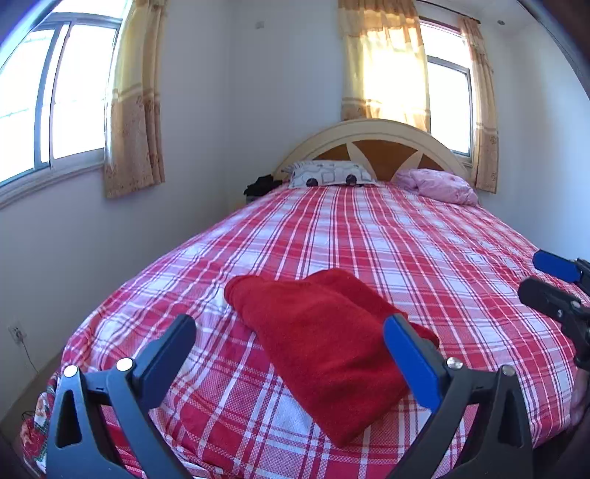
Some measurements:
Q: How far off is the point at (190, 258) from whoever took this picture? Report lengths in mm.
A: 523 mm
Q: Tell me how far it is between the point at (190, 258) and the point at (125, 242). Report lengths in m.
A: 0.865 m
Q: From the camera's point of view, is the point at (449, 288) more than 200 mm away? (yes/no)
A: yes
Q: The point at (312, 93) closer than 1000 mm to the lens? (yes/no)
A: no
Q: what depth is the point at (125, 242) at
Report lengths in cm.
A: 104.7 cm
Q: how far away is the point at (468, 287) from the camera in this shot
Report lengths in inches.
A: 15.6 in
